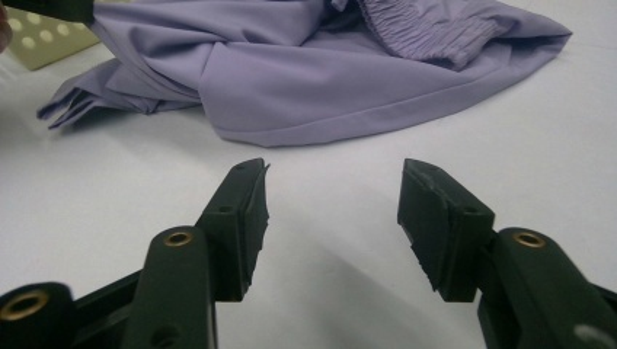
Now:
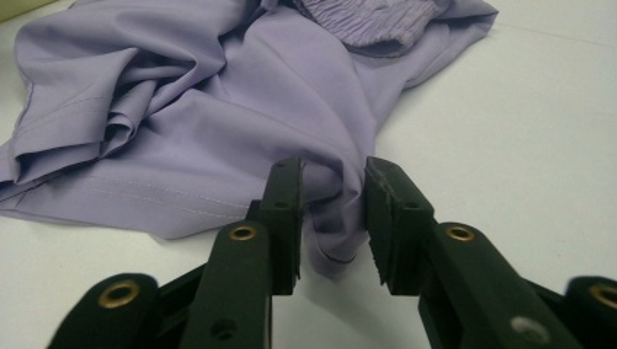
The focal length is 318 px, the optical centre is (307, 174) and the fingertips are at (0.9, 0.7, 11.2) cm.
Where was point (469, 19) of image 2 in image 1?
[537, 40]
